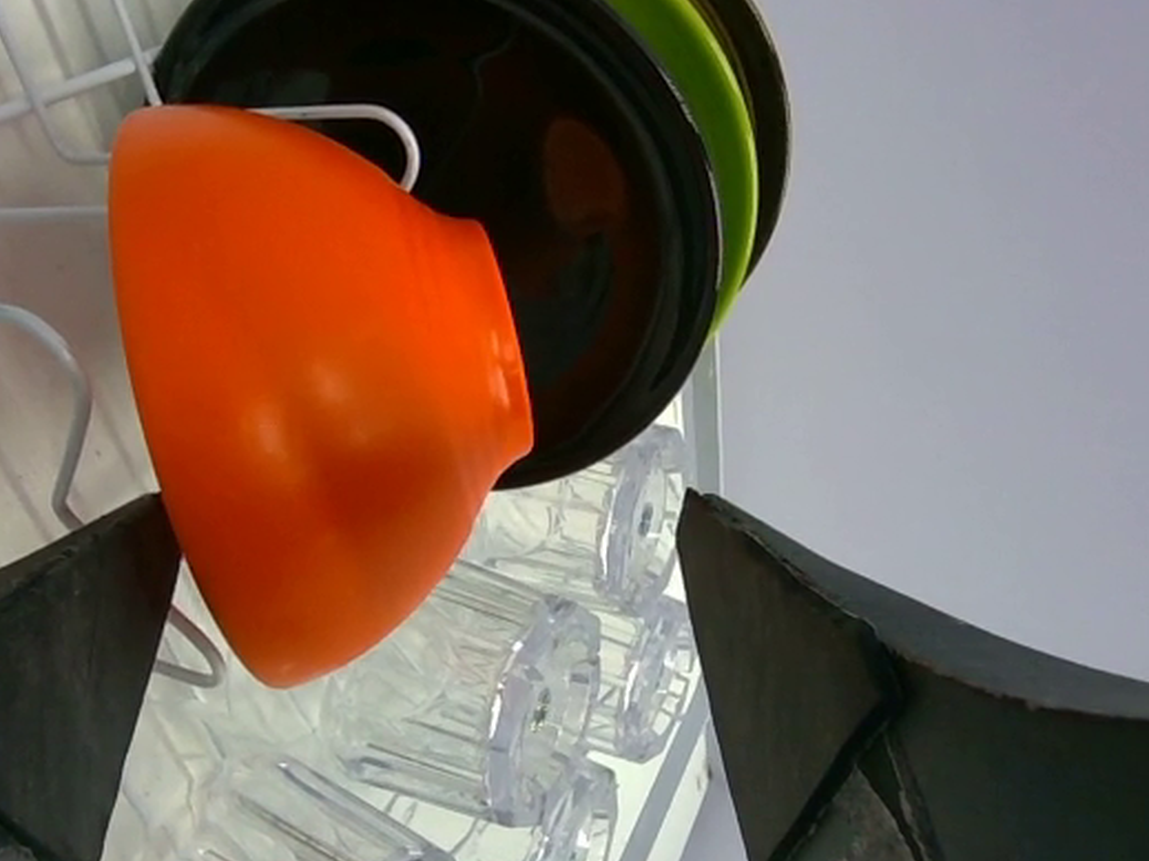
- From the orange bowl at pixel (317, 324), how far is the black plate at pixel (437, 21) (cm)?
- About 9.6 centimeters.
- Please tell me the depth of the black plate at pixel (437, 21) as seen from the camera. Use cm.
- Roughly 18.7 centimeters.
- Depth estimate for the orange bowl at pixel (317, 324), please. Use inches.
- I'd say 5.0 inches.
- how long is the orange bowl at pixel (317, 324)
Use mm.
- 92 millimeters.
